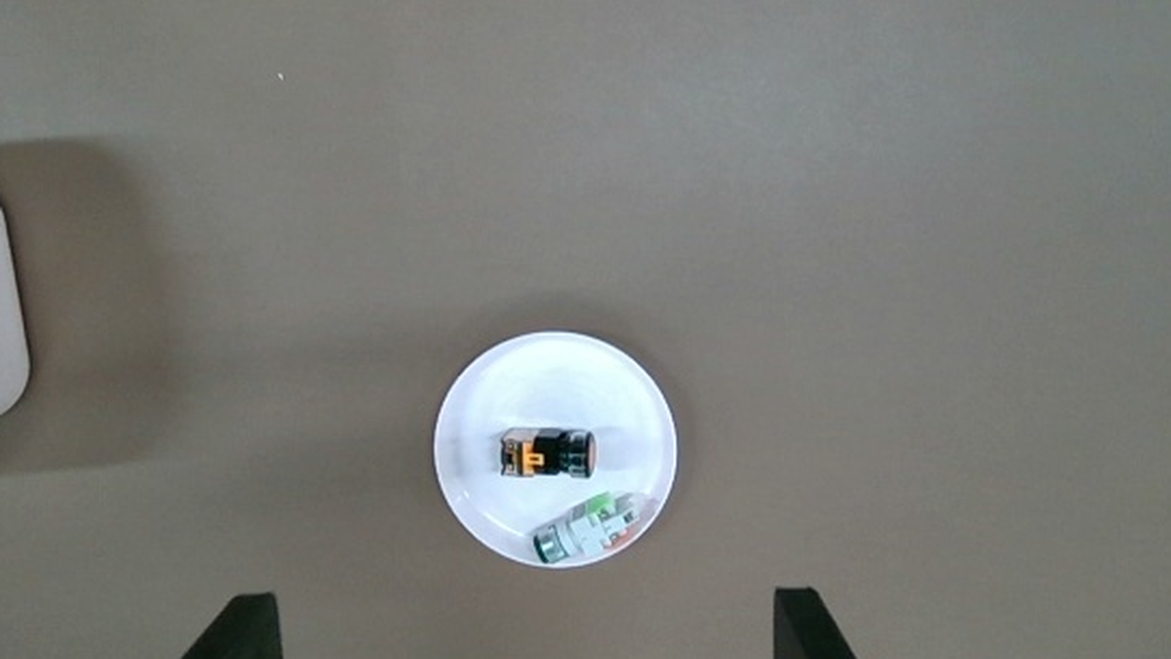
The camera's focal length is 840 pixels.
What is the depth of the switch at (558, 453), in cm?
63.7
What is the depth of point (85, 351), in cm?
65.5
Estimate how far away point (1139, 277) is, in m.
0.62
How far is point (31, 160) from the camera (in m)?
0.64
